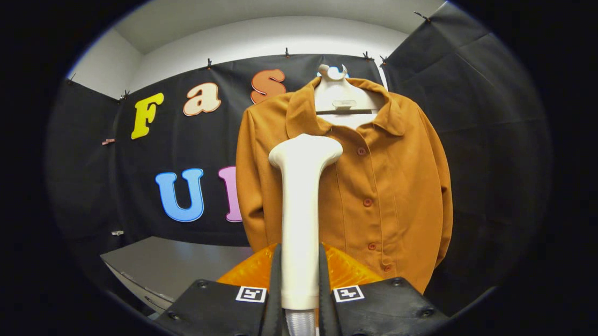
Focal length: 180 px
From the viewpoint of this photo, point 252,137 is 0.313 meters away.
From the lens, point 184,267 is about 0.289 meters away.
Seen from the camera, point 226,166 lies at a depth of 0.822 meters.
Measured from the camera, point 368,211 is 0.284 meters away.
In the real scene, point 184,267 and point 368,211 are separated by 0.443 meters, point to point.
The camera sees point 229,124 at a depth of 0.843 meters.
